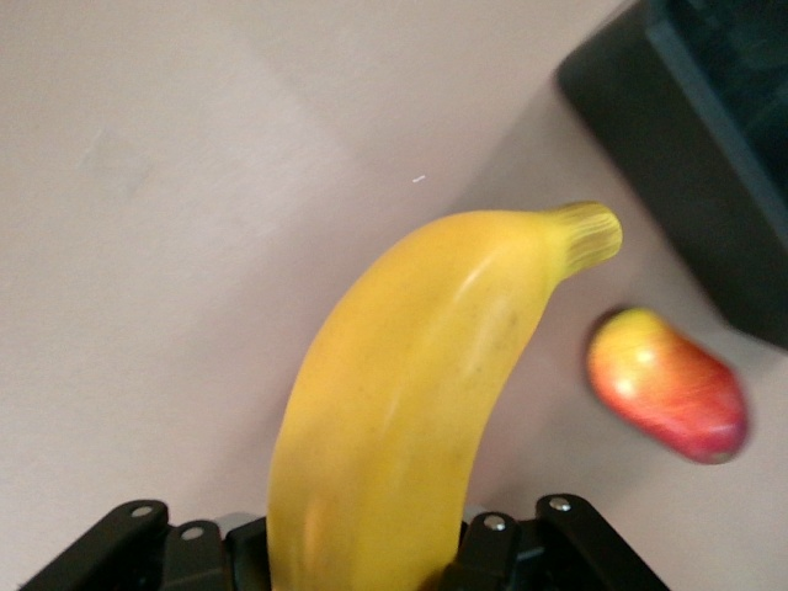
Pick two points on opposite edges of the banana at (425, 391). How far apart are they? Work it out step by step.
Actual size ≈ 4.3 cm
Edge pixels: (318, 334), (485, 423)
Apparent size = √((485 − 318)² + (423 − 334)²) = 189 px
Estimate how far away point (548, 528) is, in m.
0.110
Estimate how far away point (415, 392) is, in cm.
9.4
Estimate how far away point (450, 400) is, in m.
0.097
